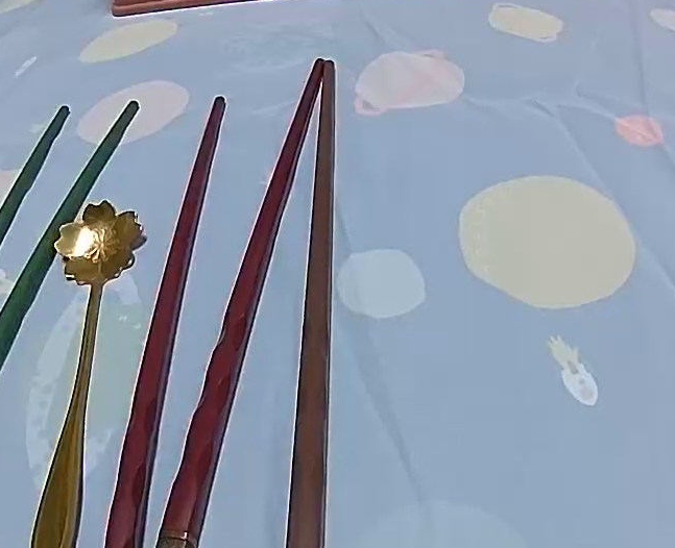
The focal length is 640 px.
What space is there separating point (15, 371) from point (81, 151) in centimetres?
10.7

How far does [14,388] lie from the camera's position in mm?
163

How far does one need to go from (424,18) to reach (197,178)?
0.143 metres

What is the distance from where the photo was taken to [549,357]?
0.150 m

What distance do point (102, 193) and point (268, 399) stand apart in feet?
0.368

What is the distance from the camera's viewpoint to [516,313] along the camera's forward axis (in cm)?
16.1

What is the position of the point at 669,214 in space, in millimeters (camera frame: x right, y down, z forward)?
(102, -24, 183)

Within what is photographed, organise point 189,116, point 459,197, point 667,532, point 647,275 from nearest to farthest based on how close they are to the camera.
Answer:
1. point 667,532
2. point 647,275
3. point 459,197
4. point 189,116

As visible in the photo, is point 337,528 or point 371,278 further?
point 371,278

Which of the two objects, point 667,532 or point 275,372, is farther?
point 275,372

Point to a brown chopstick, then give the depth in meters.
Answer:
(314, 337), 0.160 meters

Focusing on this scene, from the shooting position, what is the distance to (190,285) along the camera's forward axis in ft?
0.587

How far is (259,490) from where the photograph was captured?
0.437 feet

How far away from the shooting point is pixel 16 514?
0.135 m

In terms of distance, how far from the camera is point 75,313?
179 millimetres

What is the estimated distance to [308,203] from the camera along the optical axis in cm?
19.7

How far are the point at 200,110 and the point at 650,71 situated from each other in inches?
7.24

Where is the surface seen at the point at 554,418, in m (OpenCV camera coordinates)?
(0.050, 0.031, 0.139)
